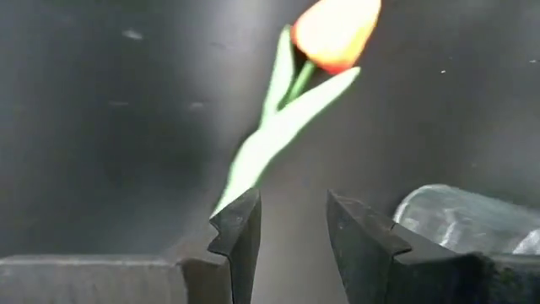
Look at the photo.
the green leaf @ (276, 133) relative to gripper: 0.8 cm left, 1.5 cm up, 4.5 cm forward.
